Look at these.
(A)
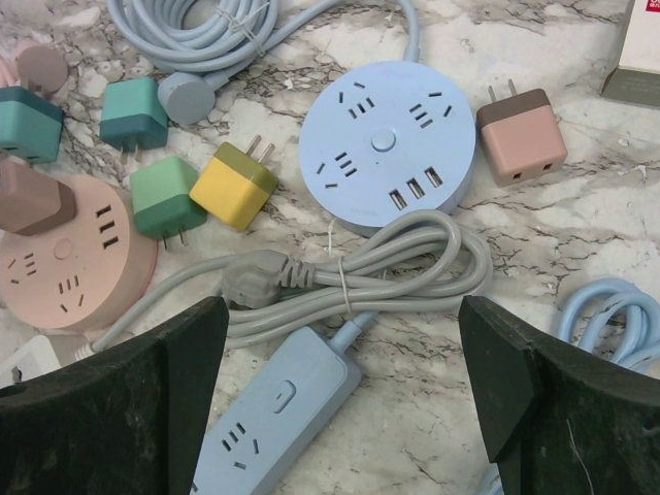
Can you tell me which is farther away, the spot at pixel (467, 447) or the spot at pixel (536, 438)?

the spot at pixel (467, 447)

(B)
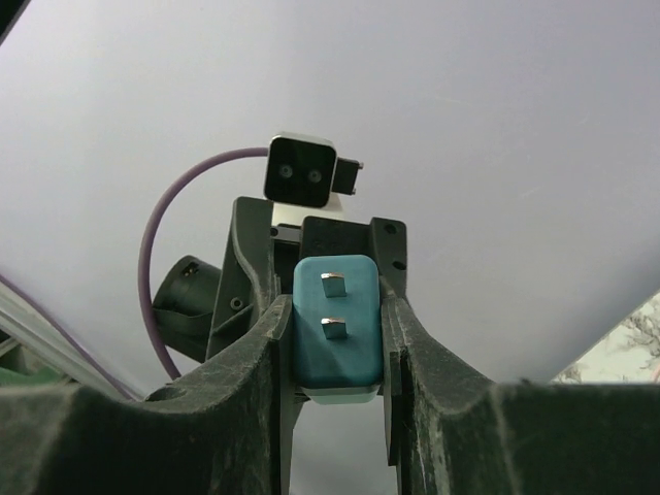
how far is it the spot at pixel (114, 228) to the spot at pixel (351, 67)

41.6 centimeters

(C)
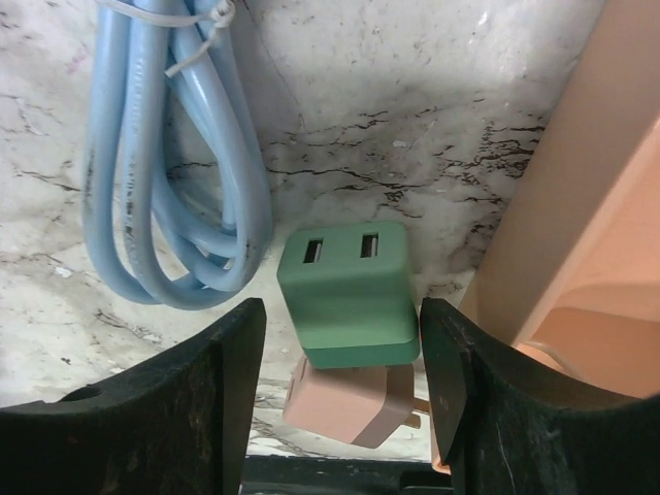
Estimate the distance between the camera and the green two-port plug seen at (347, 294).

13.1 centimeters

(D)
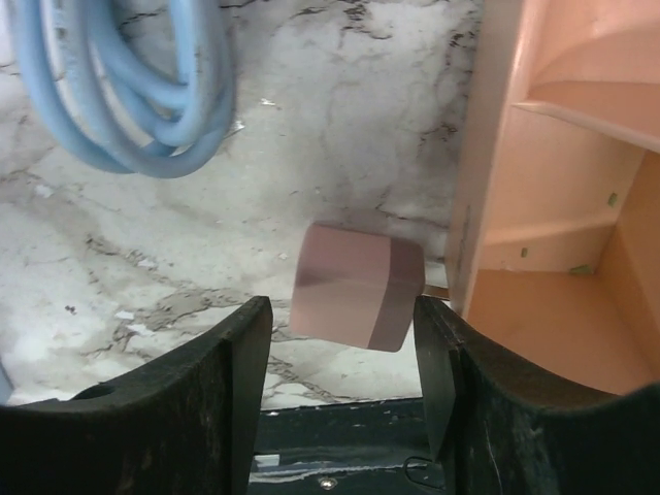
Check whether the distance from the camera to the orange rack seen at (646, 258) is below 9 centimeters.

no

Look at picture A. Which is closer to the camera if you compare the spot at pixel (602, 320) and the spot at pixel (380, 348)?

the spot at pixel (602, 320)

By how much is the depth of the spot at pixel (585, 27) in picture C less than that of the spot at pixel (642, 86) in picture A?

13.5 centimeters

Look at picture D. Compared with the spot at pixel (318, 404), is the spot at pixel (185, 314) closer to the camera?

yes

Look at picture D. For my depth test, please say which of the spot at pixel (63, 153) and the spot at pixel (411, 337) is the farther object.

the spot at pixel (411, 337)

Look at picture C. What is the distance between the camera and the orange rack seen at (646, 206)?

10.4 centimeters

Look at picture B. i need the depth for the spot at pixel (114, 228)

68.7 centimeters

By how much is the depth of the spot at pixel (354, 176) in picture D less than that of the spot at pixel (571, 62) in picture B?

41.9 centimeters

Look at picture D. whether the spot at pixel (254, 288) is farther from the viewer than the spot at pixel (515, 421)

yes

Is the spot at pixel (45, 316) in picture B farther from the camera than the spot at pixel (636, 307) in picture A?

yes

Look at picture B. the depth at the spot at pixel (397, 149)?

62.7 centimeters

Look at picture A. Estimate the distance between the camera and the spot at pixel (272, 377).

25.6 centimeters

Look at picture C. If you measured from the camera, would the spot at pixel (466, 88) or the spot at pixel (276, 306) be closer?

the spot at pixel (466, 88)

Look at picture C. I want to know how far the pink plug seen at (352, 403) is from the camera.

17.5 centimeters

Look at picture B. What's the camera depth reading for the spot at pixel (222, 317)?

22.6 centimeters

